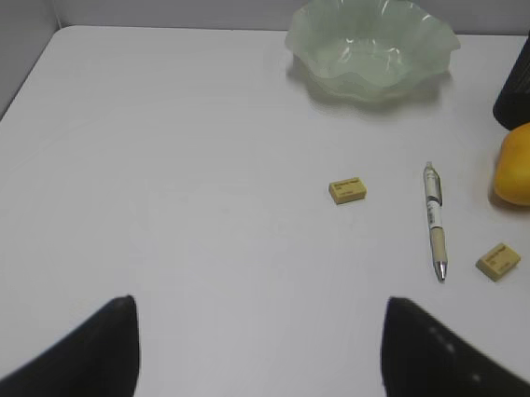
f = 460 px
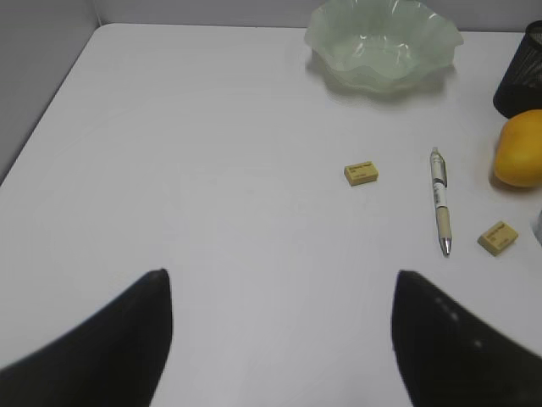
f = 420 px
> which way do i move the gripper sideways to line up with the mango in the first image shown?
right
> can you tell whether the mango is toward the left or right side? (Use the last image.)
right
